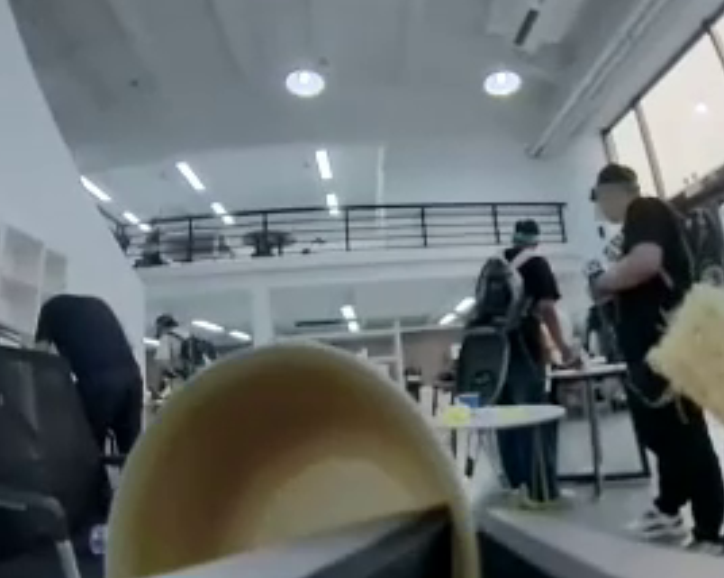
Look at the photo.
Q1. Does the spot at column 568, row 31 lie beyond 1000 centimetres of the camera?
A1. No

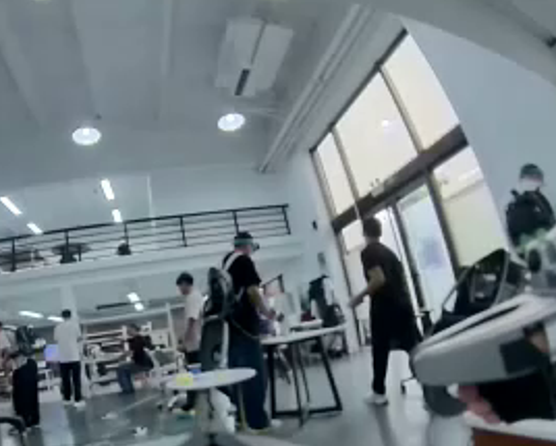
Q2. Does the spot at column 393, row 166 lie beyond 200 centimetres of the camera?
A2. Yes

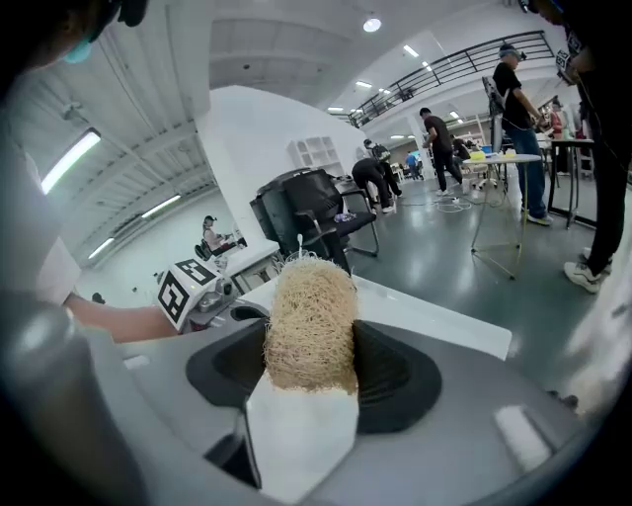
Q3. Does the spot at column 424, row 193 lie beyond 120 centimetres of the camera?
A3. Yes

